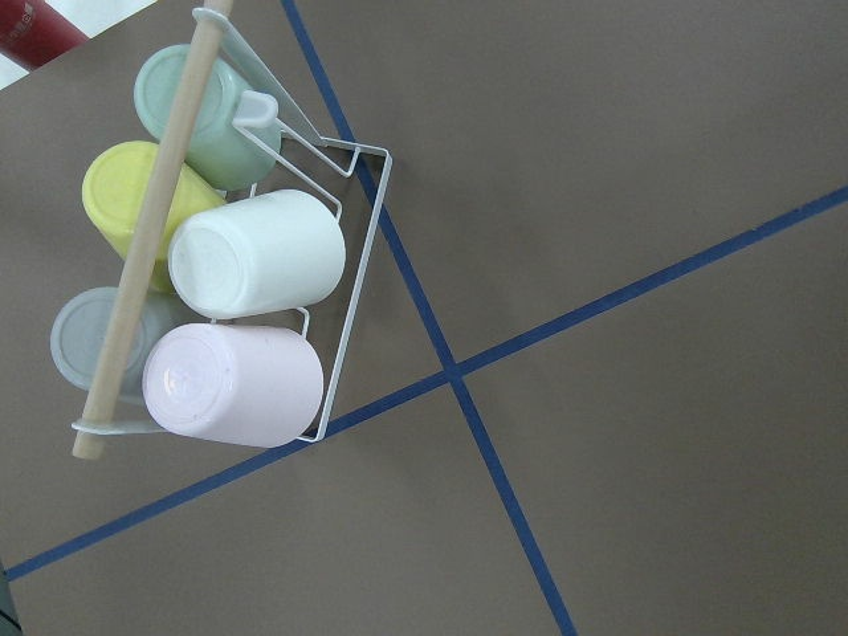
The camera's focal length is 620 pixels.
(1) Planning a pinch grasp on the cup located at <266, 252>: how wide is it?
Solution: It measures about 6.3 cm.
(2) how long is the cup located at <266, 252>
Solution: Roughly 10.1 cm at its longest.
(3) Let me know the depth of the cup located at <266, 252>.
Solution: It's about 32.7 cm away.
